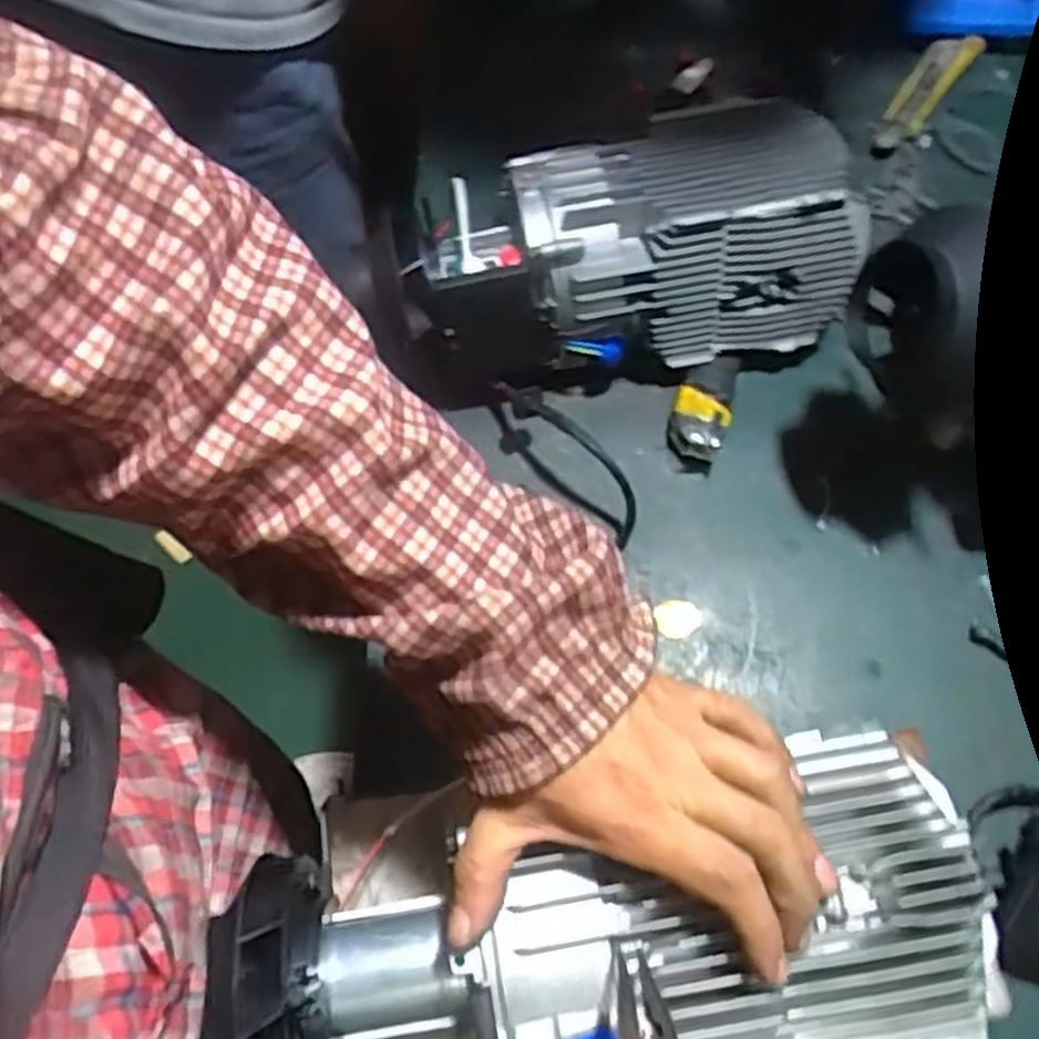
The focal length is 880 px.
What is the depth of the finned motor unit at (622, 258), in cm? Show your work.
Edge pixels: (426, 272), (869, 212)
True span across the view ≈ 30.2 cm
Apparent span = √((869 - 426)² + (272 - 212)²) = 447 px
Depth = focal length · true span / apparent span = 880 · 30.2 / 447 = 59.5 cm
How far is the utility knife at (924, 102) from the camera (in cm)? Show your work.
Edge pixels: (970, 35), (877, 157)
True span across the view ≈ 12.5 cm
Apparent span = √((970 - 877)² + (157 - 35)²) = 153 px
Depth = focal length · true span / apparent span = 880 · 12.5 / 153 = 71.9 cm
